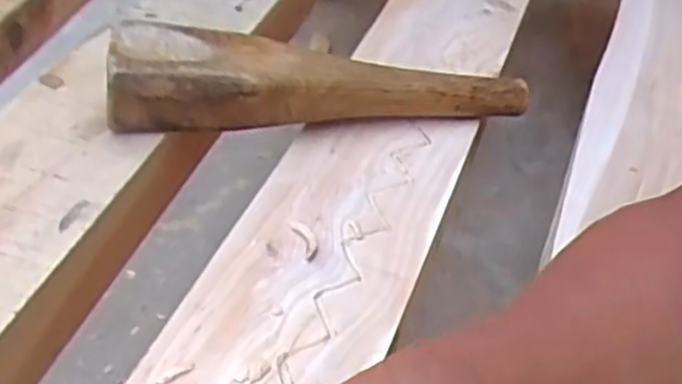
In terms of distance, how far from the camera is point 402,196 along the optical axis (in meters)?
0.435

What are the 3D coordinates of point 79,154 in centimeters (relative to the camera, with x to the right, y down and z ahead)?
(-15.1, -2.2, 41.2)

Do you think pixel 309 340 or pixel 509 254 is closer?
pixel 309 340

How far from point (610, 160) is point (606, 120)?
61 mm

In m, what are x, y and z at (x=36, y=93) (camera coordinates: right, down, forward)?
(-0.194, -0.063, 0.454)

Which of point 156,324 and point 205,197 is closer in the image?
point 156,324

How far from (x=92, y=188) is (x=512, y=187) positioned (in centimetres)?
122.6

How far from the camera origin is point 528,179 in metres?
1.583

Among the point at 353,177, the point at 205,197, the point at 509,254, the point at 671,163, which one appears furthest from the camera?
the point at 509,254

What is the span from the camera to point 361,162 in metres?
0.450

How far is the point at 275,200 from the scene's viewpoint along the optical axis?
0.422 meters

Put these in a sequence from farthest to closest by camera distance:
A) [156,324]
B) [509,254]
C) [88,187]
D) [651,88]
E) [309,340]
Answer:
[509,254], [156,324], [651,88], [88,187], [309,340]

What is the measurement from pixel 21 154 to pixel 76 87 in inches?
2.77

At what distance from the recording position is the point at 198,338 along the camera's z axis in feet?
1.118

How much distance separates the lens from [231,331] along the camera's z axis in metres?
0.346

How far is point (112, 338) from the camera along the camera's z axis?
1.022m

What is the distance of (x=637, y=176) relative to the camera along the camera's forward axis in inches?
18.49

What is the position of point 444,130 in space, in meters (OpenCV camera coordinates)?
(0.072, -0.042, 0.492)

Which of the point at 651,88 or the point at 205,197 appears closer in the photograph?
the point at 651,88

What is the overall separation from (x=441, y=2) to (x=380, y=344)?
406mm

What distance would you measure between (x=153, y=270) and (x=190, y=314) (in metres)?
0.820

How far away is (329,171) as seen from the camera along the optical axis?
1.462 feet

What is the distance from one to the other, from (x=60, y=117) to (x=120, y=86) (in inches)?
2.44
